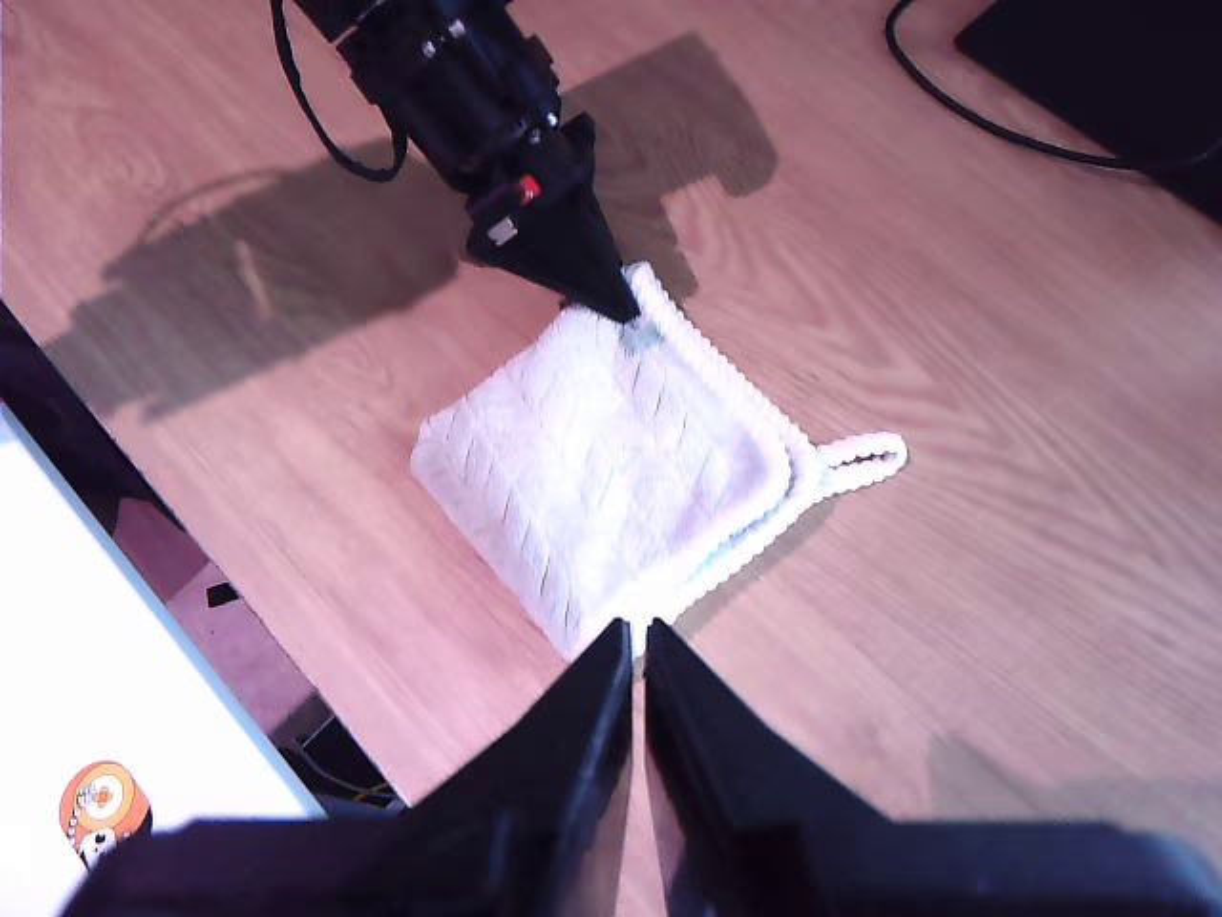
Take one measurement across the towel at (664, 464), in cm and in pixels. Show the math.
True size ≈ 14.2 cm
Opposite edges: (552, 325), (744, 564)
Apparent size = √((744 - 552)² + (564 - 325)²) = 307 px
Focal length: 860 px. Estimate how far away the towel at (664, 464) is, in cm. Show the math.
Depth = focal length · true size / apparent size = 860 · 14.2 / 307 = 39.8 cm
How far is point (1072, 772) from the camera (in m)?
0.331
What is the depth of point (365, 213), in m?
0.464
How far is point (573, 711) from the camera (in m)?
0.099
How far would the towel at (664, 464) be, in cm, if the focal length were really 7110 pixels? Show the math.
Depth = focal length · true size / apparent size = 7110 · 14.2 / 307 = 328.9 cm
